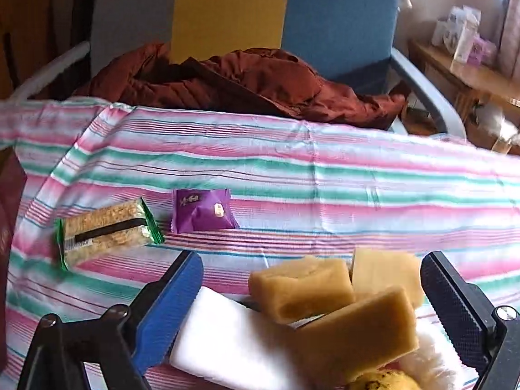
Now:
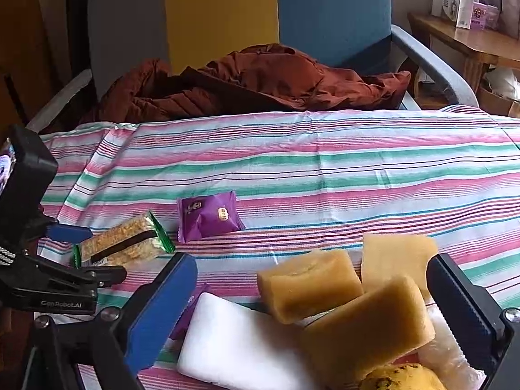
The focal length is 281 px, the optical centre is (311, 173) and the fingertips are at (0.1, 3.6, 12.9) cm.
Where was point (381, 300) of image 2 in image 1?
[377, 308]
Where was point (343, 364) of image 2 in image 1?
[334, 366]
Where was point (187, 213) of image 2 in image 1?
[181, 205]
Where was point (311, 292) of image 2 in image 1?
[309, 295]
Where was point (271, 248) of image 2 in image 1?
[262, 249]
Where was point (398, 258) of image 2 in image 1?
[387, 272]
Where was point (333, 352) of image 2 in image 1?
[325, 354]
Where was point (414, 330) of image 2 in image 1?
[404, 337]
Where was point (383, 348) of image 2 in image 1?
[375, 352]
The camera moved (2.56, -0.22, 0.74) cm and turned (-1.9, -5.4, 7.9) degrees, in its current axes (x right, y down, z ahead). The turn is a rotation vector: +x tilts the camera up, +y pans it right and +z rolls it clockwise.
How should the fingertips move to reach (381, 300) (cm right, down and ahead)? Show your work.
Same point in image 1: (377, 308)
Lens distortion: too large to triangulate
Depth ≈ 13.9 cm
Right of the camera ≈ 3.8 cm
Down from the camera ≈ 6.9 cm
Offset = (right, down, depth) - fingertips = (3.8, 6.9, 13.9) - (0.1, 3.6, 12.9) = (3.7, 3.3, 1.0) cm
Would the fingertips close on that exact spot? no
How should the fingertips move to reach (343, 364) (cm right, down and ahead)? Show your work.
Same point in image 1: (334, 366)
Lens distortion: too large to triangulate
Depth ≈ 14.0 cm
Right of the camera ≈ 1.9 cm
Down from the camera ≈ 11.5 cm
Offset = (right, down, depth) - fingertips = (1.9, 11.5, 14.0) - (0.1, 3.6, 12.9) = (1.8, 7.9, 1.1) cm
Would the fingertips close on that exact spot? no
